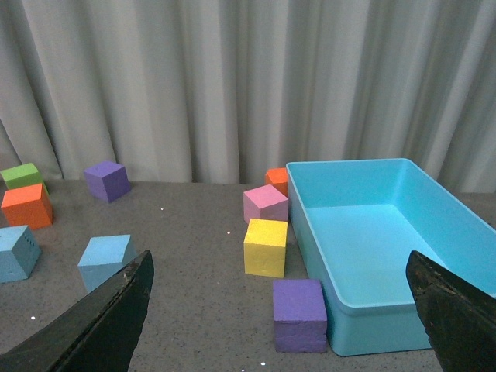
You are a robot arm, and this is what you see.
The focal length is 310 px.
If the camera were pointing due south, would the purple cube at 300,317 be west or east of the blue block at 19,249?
west
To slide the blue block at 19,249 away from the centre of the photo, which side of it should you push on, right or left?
right
